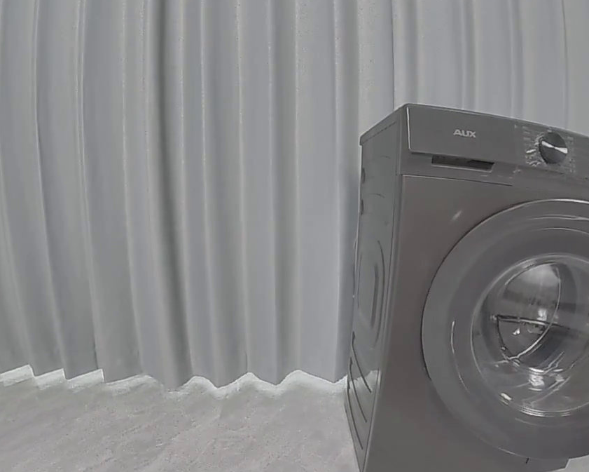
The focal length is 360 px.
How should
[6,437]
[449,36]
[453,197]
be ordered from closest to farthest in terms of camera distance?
[453,197] → [6,437] → [449,36]

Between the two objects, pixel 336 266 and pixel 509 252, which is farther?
pixel 336 266

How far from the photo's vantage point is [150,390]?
3.767 feet

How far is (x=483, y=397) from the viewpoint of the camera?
0.689m

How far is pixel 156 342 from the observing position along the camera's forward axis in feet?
3.777

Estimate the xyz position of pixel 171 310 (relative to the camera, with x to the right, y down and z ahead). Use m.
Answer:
(-0.408, 0.238, 1.148)

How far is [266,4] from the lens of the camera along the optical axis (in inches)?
41.08

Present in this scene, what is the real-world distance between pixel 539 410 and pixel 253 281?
903 mm

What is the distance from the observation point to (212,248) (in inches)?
44.39

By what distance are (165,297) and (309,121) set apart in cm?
71.4

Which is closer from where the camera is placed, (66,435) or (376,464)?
(376,464)

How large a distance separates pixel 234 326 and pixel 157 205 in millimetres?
475

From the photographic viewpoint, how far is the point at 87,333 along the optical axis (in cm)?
116.7

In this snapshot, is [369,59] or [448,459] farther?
[369,59]

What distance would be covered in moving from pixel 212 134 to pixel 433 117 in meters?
0.683

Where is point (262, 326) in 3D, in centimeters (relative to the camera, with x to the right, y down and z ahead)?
(-10.6, 30.3, 119.8)

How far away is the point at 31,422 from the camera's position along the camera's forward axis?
2.924 feet

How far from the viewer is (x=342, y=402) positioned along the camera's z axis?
1.125 meters

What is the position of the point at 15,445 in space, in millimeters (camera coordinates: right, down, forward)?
(-835, 581, 769)

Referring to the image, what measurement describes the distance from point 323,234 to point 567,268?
0.687 meters

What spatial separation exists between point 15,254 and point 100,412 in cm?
63.9

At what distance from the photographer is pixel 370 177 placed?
2.913 feet

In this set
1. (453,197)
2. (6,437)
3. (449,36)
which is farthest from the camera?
(449,36)
